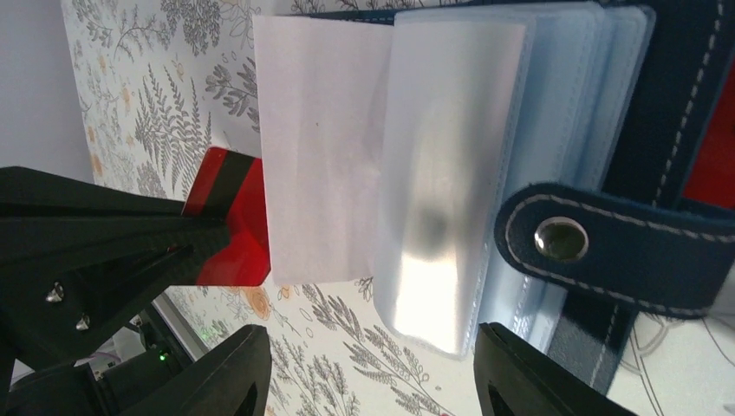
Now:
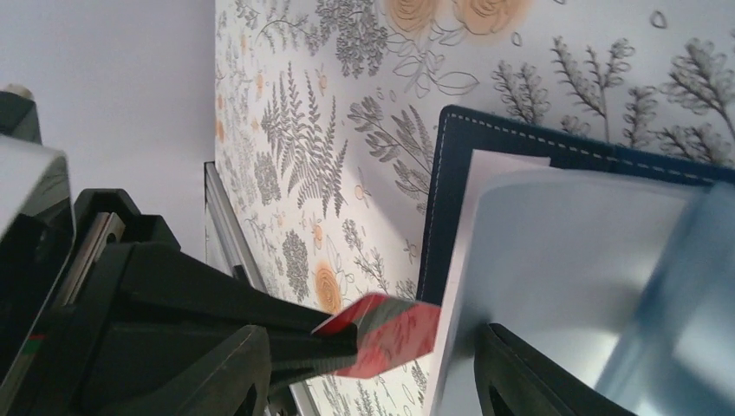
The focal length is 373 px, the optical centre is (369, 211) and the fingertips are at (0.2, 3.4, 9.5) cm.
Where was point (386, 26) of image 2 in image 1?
[216, 0]
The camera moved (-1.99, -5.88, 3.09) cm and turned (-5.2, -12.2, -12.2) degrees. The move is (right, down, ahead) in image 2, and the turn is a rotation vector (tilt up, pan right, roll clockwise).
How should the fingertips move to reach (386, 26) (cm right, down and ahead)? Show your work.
Same point in image 1: (216, 0)
Lens distortion: small
Corrected for the turn = (216, 0) rotated by (5.2, 12.2, 12.2) degrees = (347, -55)
Disparity in y = -55 − 26 = -81 px
Pixels from centre = -55 − 211 = -266 px
Depth = (focal length × move down − pixels from centre × move ahead) ÷ disparity = (373 × (-5.88) − (-266) × 3.09) ÷ (-81) = (-2193.24 − (-821.94)) ÷ (-81) = -1371.3 ÷ (-81) = 16.9 cm
Right of the camera = (x − centre x) × depth ÷ focal length = (386 − 369) × 16.9 ÷ 373 = 0.8 cm
Down from the camera = (y − centre y) × depth ÷ focal length = (26 − 211) × 16.9 ÷ 373 = -8.4 cm
From the fingertips = (right, down, depth) − fingertips = (0.8, -8.4, 16.9) − (0.2, 3.4, 9.5) = (0.6, -11.8, 7.4) cm
Between the fingers? no
